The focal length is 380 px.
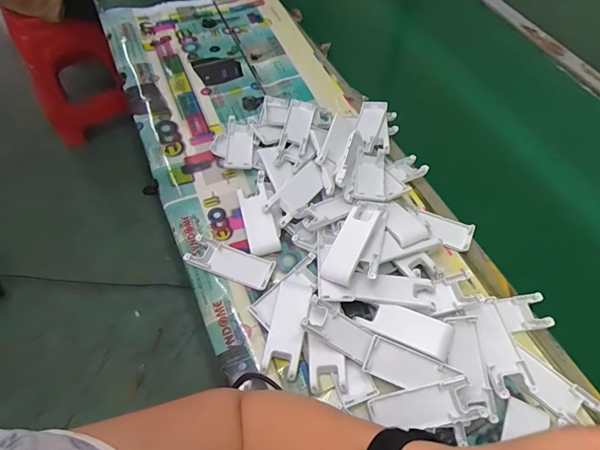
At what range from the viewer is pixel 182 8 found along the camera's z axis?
2.580 ft

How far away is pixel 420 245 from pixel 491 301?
0.102m

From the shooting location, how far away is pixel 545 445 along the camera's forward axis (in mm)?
190

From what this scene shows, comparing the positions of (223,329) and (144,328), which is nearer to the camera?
(223,329)

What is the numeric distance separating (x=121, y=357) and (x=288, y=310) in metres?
0.960

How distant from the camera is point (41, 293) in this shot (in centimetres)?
121.4

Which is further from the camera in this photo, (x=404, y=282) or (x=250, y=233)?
(x=250, y=233)

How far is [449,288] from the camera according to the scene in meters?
0.448

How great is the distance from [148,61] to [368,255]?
54.0 centimetres

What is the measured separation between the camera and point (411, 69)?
964mm

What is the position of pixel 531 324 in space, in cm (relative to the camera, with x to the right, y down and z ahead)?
(26.3, 11.3, 43.8)

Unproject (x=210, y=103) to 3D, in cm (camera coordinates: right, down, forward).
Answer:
(-14.9, -20.0, 63.4)

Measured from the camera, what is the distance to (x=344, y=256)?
440 millimetres

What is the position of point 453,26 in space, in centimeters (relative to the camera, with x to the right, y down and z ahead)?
(35.4, -45.7, 88.4)

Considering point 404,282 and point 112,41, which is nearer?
point 404,282

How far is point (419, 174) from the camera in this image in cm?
54.1

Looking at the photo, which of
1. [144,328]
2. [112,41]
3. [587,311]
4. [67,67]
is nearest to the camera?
[587,311]

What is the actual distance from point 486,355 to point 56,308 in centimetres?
127.7

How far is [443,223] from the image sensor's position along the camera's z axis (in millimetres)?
506

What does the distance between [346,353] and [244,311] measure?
0.404ft

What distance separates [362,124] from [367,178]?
4.22 inches

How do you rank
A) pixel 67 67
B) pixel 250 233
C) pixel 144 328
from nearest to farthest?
1. pixel 250 233
2. pixel 144 328
3. pixel 67 67

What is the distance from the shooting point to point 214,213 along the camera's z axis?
51.1 centimetres
